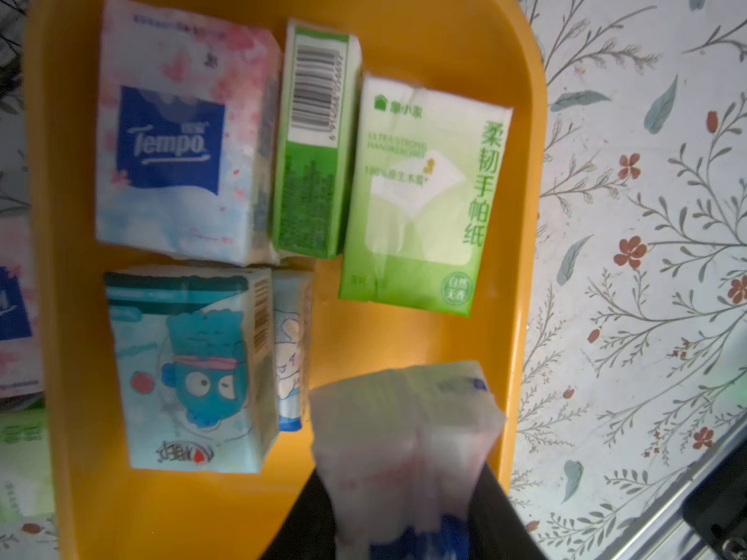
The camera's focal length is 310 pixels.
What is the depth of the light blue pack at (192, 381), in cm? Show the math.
Physical size: about 7.4 cm
Opposite edges: (187, 267), (197, 471)
Apparent size = sqrt((197 - 187)^2 + (471 - 267)^2) = 204 px
Depth = focal length * physical size / apparent size = 310 * 7.4 / 204 = 11.2 cm
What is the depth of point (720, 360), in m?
0.197
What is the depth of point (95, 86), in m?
0.103
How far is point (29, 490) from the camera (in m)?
0.143
